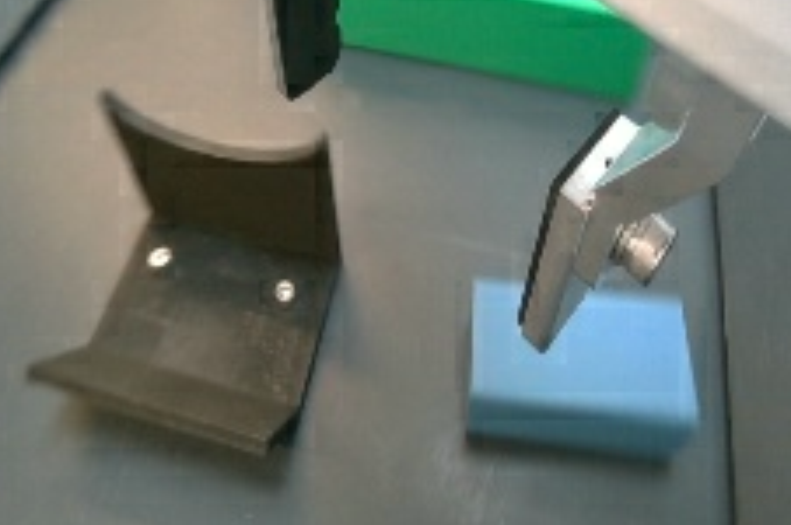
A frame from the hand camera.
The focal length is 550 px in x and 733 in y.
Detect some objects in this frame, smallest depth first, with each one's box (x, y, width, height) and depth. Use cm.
1. blue block: [469, 280, 231, 178], 24.6 cm
2. black bracket: [28, 94, 312, 361], 29.2 cm

